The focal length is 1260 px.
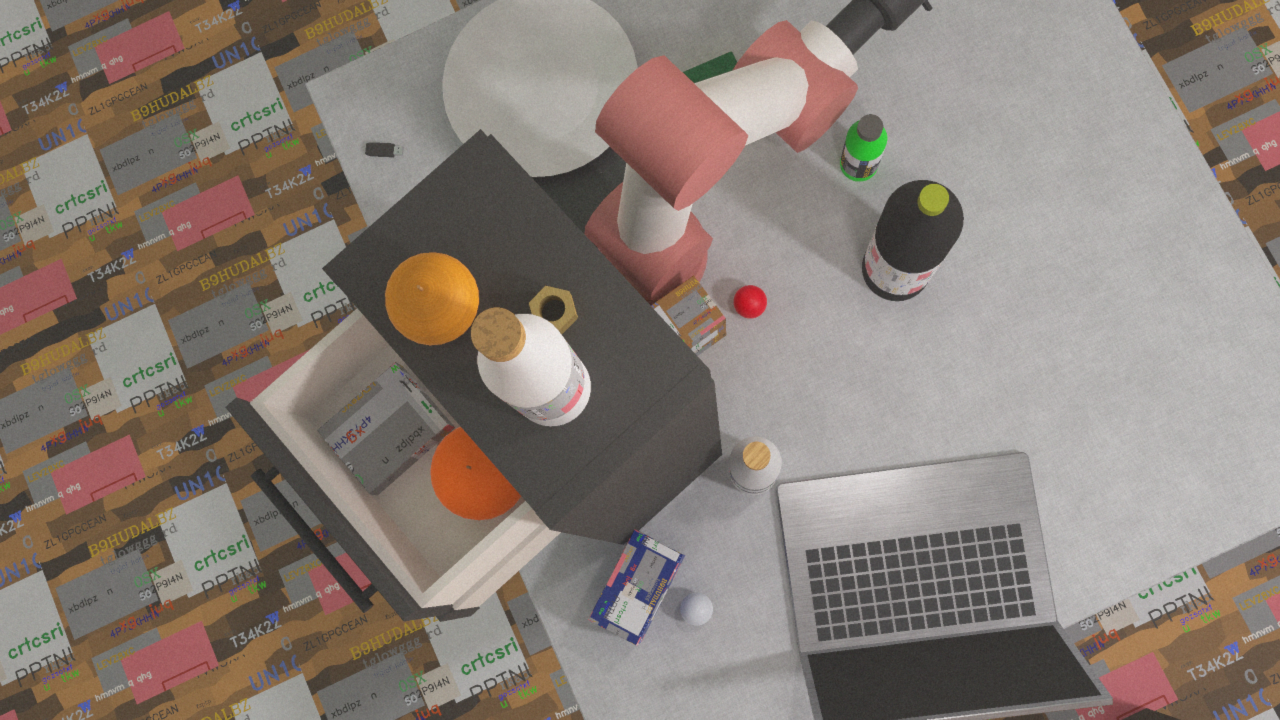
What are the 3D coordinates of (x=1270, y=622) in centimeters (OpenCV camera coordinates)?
(106.3, 44.2, 212.3)

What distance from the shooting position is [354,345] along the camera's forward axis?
1.08 metres

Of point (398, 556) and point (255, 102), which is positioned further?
point (255, 102)

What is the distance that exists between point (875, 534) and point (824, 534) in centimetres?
6.2

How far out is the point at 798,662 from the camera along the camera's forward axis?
1544mm

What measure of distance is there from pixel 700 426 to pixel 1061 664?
22.56 inches

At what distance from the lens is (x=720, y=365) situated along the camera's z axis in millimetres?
1611

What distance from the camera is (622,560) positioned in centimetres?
150.1

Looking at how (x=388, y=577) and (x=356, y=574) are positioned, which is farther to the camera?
(x=356, y=574)

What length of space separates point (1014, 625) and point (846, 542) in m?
0.22

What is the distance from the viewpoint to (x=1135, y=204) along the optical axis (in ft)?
5.26

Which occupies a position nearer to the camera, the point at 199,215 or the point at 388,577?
the point at 388,577

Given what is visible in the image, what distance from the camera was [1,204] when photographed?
2417 mm

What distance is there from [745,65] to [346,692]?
1.35 metres

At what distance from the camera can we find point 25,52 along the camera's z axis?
2.46 meters

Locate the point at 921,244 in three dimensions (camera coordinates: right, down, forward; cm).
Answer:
(30.5, -12.5, 136.3)

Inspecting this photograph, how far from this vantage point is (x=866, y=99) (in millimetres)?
1653

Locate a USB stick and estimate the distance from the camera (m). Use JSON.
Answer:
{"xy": [383, 149], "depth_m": 1.684}
